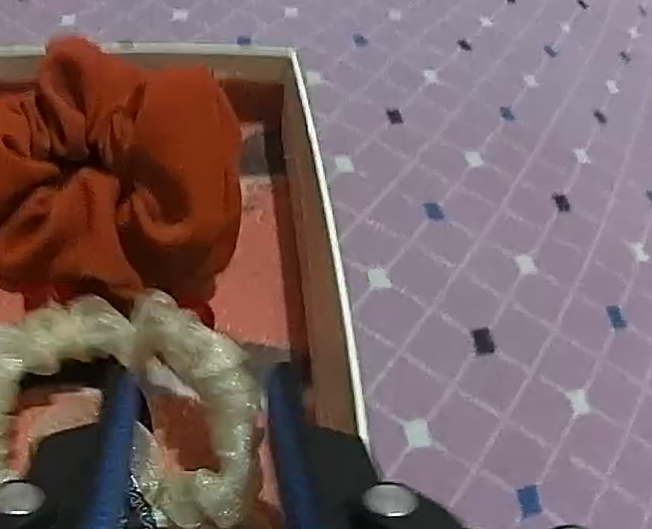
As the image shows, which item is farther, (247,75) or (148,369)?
(247,75)

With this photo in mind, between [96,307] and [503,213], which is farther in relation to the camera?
[503,213]

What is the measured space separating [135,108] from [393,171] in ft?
0.334

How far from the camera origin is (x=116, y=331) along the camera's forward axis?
0.450ft

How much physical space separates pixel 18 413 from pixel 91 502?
3.17 inches

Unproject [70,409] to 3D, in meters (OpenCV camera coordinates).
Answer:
(-0.065, 0.039, 0.146)

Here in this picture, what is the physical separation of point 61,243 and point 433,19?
22.6cm

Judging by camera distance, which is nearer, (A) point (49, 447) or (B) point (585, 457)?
(A) point (49, 447)

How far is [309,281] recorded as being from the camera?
168 mm

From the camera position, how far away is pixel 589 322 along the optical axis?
0.191 meters

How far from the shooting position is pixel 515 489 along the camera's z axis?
15.5 cm

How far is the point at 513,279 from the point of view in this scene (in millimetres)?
198

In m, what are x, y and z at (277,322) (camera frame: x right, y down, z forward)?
(-0.013, 0.016, 0.174)

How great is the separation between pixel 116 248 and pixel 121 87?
56 millimetres

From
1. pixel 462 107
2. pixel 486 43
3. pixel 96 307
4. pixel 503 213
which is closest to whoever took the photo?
pixel 96 307

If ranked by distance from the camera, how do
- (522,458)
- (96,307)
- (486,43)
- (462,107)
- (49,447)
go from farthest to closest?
1. (486,43)
2. (462,107)
3. (522,458)
4. (96,307)
5. (49,447)

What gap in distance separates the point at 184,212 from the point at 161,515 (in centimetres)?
7.1

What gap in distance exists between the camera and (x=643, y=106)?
27.9cm

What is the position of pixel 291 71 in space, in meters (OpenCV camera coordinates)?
(-0.010, -0.064, 0.197)

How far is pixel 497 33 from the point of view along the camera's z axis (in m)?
0.297

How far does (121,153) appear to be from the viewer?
15.2cm

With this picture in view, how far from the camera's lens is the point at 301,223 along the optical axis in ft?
0.603

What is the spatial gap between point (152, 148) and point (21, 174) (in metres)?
0.039
